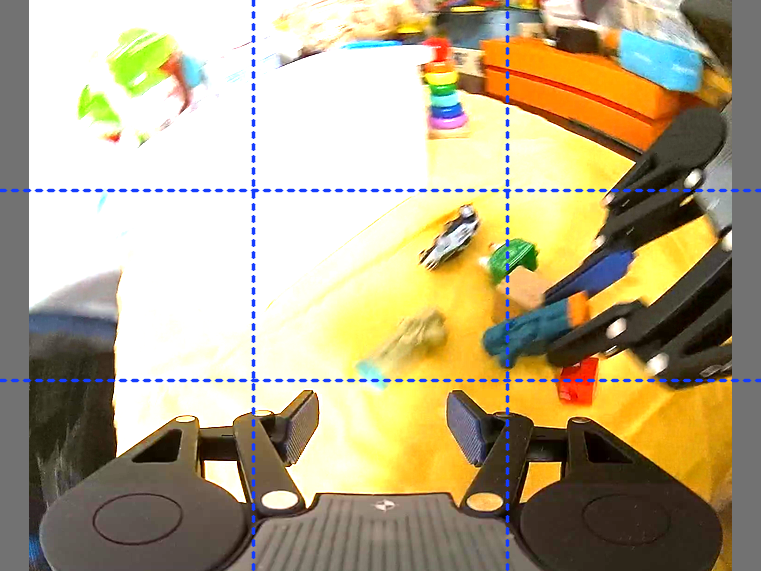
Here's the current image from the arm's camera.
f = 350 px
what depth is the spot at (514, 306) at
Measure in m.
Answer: 0.185
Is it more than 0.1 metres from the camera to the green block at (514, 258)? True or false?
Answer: True.
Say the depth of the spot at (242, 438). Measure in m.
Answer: 0.081
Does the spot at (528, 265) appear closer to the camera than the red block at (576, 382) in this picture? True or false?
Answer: False.
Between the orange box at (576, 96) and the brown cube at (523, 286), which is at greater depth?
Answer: orange box
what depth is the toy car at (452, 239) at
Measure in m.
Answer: 0.241
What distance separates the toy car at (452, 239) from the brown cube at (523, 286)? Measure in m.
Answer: 0.070
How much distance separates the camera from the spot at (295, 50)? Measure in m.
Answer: 0.599
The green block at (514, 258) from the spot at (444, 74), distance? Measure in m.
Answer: 0.275
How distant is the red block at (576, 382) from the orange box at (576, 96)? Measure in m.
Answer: 0.435
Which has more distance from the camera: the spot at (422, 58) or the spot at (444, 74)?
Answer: spot at (444, 74)
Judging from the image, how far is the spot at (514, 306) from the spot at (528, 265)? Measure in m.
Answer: 0.052
